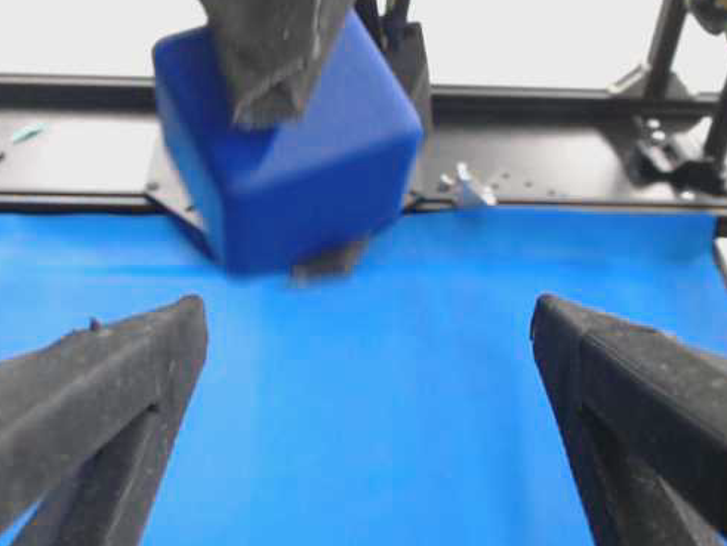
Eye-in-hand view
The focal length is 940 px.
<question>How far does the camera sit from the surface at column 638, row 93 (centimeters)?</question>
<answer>Approximately 82.1 cm.</answer>
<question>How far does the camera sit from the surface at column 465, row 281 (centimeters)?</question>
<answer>Approximately 64.9 cm.</answer>
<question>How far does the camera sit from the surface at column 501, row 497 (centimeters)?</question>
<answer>Approximately 52.2 cm.</answer>
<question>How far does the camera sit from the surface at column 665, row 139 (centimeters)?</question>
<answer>Approximately 78.9 cm.</answer>
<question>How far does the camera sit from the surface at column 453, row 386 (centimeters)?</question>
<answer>Approximately 58.0 cm.</answer>
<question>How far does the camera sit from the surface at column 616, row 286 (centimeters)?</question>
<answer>Approximately 65.6 cm.</answer>
